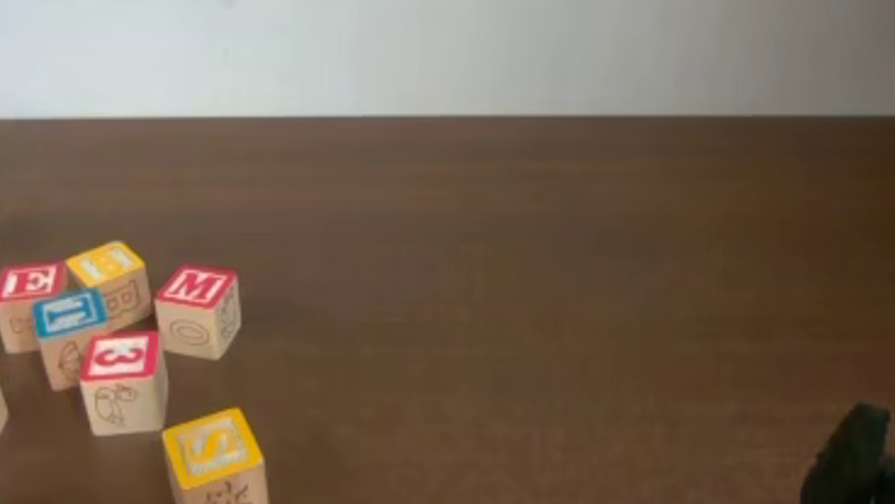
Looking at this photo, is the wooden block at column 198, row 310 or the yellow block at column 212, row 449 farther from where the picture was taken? The wooden block sits farther back.
